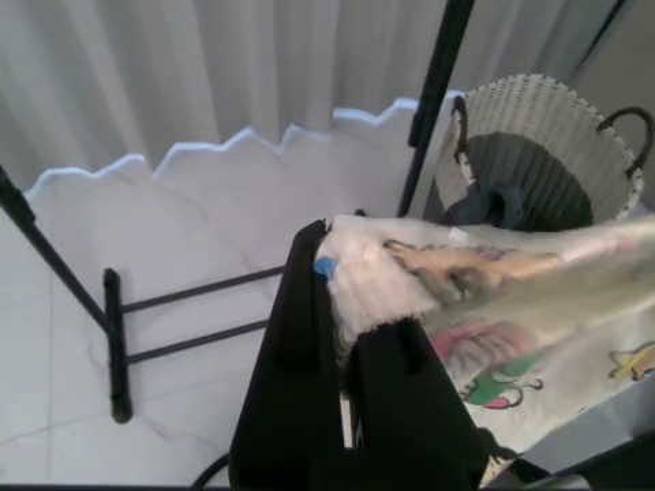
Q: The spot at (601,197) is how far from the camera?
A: Approx. 91.7cm
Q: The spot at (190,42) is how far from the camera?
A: Approx. 116.6cm
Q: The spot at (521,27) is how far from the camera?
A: Approx. 153.7cm
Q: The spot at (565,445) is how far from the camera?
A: Approx. 100.1cm
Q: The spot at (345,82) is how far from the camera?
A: Approx. 149.1cm
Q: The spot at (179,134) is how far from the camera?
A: Approx. 141.4cm
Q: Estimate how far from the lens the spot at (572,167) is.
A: Approx. 102.0cm
